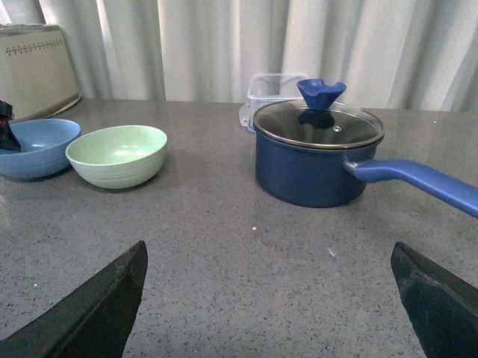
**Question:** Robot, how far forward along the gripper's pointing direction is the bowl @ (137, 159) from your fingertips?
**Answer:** 25.8 cm

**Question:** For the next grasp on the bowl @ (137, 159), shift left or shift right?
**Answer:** Left

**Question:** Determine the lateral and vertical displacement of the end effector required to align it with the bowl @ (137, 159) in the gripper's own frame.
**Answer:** Left by 13.6 cm; down by 9.1 cm

